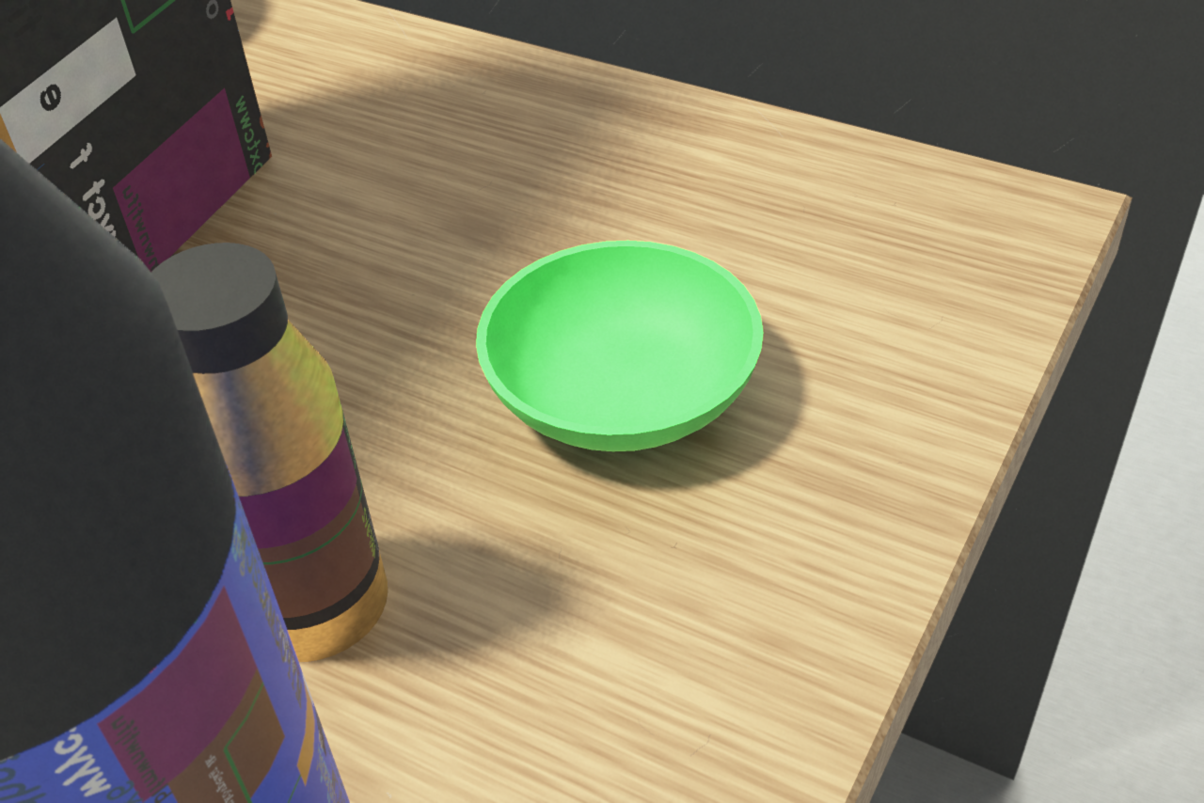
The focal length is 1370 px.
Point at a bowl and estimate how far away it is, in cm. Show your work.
Location: (620, 344)
Edges: (476, 346), (761, 346)
Size in pixels = 761 - 476 = 285 px
Actual size ≈ 8.7 cm
Distance from the camera = focal length × actual size / size in pixels = 1370 × 8.7 / 285 = 41.8 cm
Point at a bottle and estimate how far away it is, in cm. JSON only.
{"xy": [280, 444], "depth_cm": 31.7}
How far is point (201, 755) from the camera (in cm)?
21.0
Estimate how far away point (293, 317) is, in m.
0.473
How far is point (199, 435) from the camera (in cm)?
19.6
